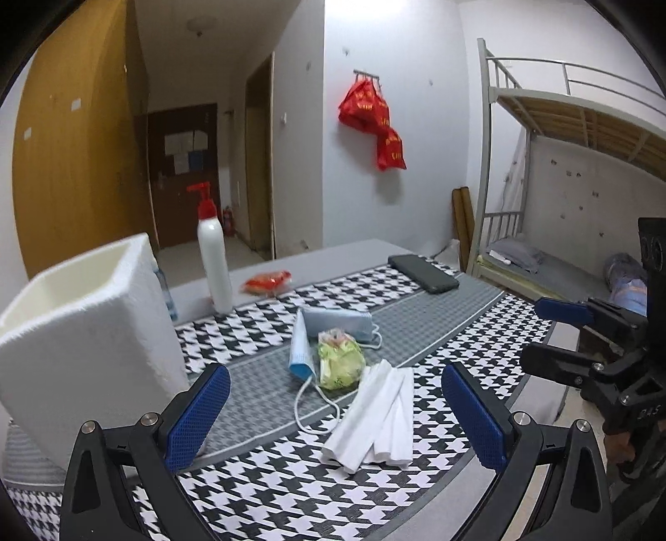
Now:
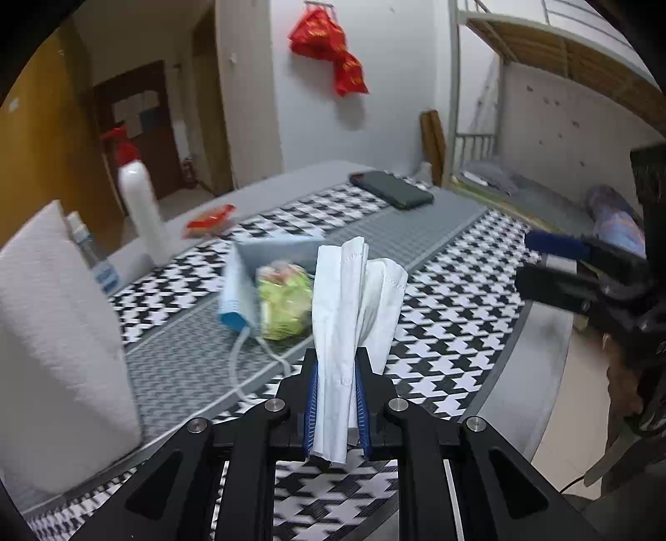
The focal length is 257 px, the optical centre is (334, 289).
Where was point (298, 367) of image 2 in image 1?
[345, 411]
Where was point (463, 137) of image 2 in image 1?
[490, 216]
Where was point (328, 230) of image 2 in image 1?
[370, 306]
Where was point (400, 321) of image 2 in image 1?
[424, 384]
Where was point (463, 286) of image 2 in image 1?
[475, 360]
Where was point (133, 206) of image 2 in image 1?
[207, 255]
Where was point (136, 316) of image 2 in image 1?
[199, 351]
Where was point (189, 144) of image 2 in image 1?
[231, 193]
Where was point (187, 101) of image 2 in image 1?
[235, 151]
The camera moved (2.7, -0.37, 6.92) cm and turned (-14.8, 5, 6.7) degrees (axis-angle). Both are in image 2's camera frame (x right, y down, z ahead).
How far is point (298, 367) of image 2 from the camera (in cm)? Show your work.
Match in image 1: (345, 411)
Lens distortion: too large to triangulate
Depth by eye ≈ 18.3 cm
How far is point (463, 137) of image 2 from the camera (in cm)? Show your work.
Match in image 1: (490, 216)
Lens distortion: too large to triangulate
Depth by eye ≈ 115.9 cm
